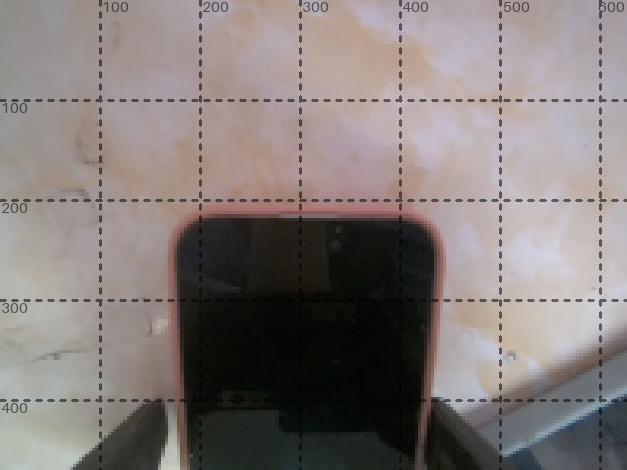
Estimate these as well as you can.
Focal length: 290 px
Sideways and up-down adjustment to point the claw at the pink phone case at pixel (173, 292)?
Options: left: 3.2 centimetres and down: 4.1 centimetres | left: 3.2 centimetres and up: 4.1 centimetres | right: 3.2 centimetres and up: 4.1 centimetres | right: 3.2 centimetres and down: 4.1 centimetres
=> left: 3.2 centimetres and up: 4.1 centimetres
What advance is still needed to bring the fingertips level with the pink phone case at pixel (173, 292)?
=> 0.8 centimetres.
